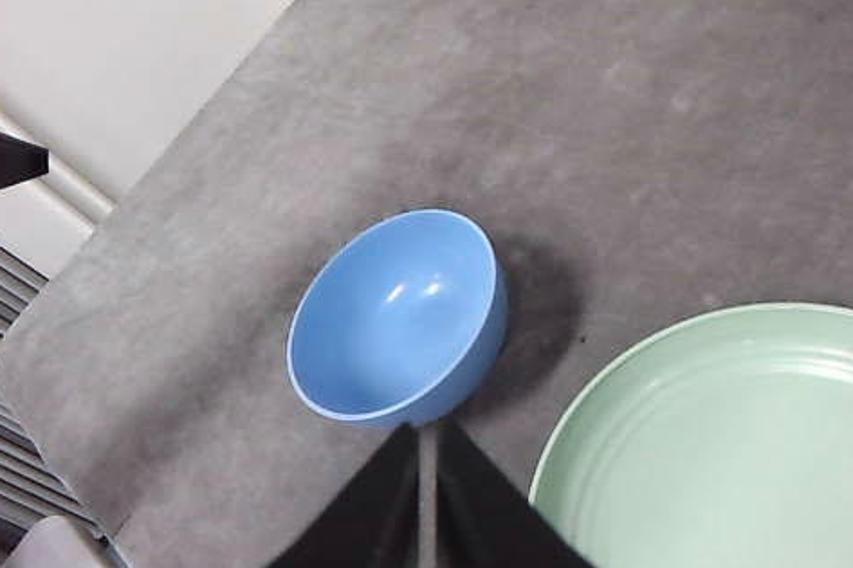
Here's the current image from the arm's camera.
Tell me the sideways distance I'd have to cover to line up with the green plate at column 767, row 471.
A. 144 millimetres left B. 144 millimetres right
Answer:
B.
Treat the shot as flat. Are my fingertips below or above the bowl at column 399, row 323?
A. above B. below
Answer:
B.
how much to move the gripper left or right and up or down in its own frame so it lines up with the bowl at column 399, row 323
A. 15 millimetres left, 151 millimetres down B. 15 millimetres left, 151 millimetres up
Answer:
A.
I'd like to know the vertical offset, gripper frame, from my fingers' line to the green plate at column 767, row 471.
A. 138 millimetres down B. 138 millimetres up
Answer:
A.
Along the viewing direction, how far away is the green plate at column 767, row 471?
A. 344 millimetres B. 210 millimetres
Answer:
A.
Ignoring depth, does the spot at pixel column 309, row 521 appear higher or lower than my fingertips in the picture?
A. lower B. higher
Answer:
A.
